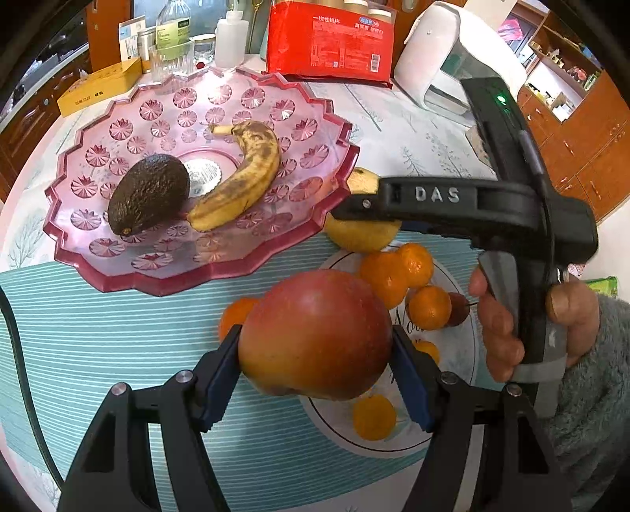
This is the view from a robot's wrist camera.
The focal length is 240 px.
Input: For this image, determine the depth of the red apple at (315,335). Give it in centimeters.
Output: The camera is 8.0cm from the red apple at (315,335).
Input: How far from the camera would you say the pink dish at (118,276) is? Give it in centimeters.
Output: It's 9.6cm away.
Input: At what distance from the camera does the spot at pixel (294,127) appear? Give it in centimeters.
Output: Approximately 21.9cm.
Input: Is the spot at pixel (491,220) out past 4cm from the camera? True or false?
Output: True.
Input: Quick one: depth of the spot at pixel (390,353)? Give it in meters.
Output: The camera is 0.099m from the spot at pixel (390,353).
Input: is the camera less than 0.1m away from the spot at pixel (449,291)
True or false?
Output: False.
